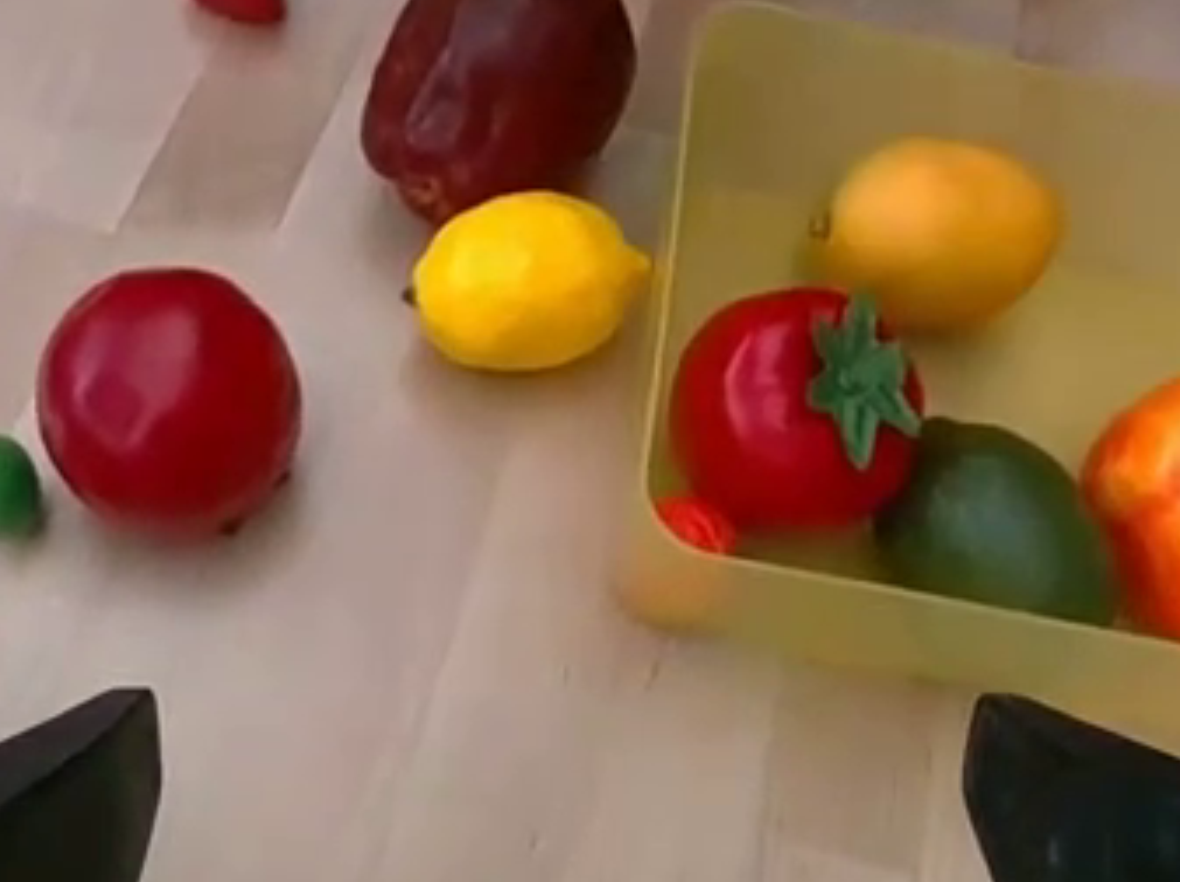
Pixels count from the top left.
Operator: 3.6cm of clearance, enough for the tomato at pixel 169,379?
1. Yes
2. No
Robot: 2. No
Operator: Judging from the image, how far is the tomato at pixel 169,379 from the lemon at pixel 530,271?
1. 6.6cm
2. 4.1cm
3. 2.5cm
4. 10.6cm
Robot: 4. 10.6cm
